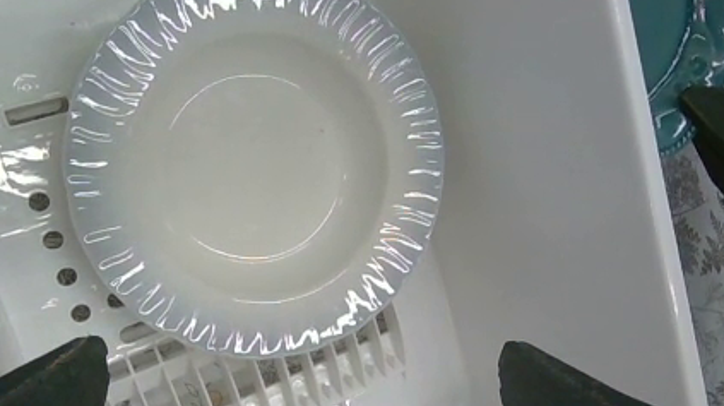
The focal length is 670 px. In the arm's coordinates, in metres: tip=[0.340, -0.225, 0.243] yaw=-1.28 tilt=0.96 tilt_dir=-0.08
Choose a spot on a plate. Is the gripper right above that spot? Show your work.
Plate: at (255, 141)
Where the gripper would land: (132, 313)
Offset right in the image ≈ 0.064 m
Offset up in the image ≈ 0.084 m
Image right, in the arm's axes = (cos(yaw), sin(yaw)) = (cos(-1.28), sin(-1.28)) = (0.287, -0.958)
Image up, in the arm's axes = (-sin(yaw), cos(yaw)) = (0.958, 0.287)
Move = offset right * image right + offset up * image up = 0.064 * (0.287, -0.958) + 0.084 * (0.958, 0.287) = (0.099, -0.037) m
Target = tip + move = (0.340, -0.225) + (0.099, -0.037) = (0.439, -0.262) m
Length of the move = sqrt(0.099^2 + (-0.037)^2) = 0.106 m
Lined up (within 0.02 m)? 0.106 >= 0.02, so no
